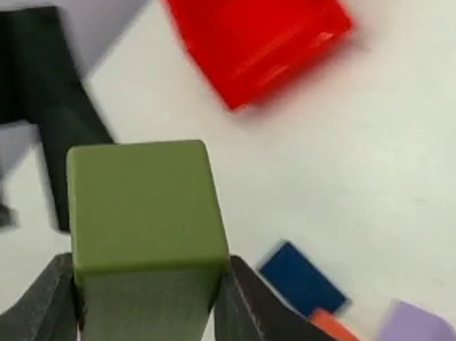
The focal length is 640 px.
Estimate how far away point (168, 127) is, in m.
0.577
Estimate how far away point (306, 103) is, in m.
0.491
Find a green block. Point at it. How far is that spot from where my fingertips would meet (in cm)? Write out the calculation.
Where the fingertips would meet: pixel (152, 255), depth ≈ 14.9 cm
Green block: pixel (147, 224), depth ≈ 12.2 cm
Ahead = object depth − fingertip depth = 12.2 − 14.9 = -2.7 cm
Right of the fingertips ≈ -0.1 cm
Down from the fingertips ≈ -0.9 cm
Total distance = √(ahead² + right² + down²) = √((-2.7)² + (-0.1)² + (-0.9)²) = 2.8 cm
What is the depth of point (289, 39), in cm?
47.6
